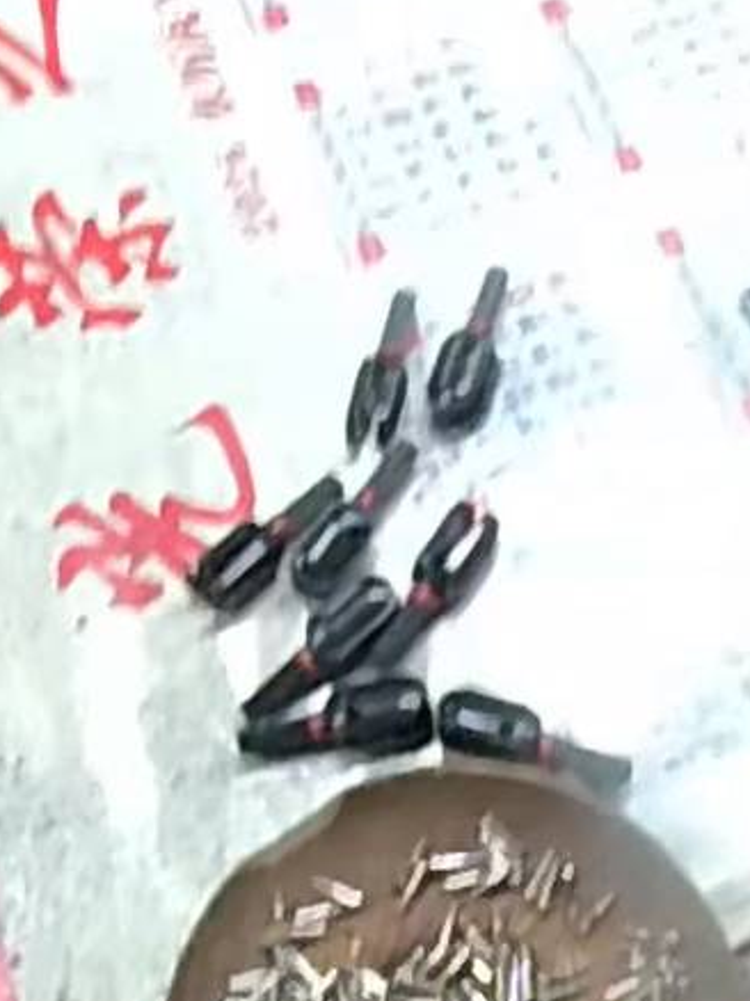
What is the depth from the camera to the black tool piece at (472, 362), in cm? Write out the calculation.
Edge pixels: (501, 267), (445, 438)
Physical size across the line of sight: about 4.4 cm
Size in the image = sqrt((501 - 445)^2 + (438 - 267)^2) = 180 px
Focal length: about 1670 px
Depth = focal length * physical size / size in the image = 1670 * 4.4 / 180 = 40.8 cm
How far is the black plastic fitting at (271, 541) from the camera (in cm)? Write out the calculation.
Edge pixels: (202, 601), (339, 478)
Physical size across the line of sight: about 4.3 cm
Size in the image = sqrt((339 - 202)^2 + (601 - 478)^2) = 184 px
Depth = focal length * physical size / size in the image = 1670 * 4.3 / 184 = 39.0 cm
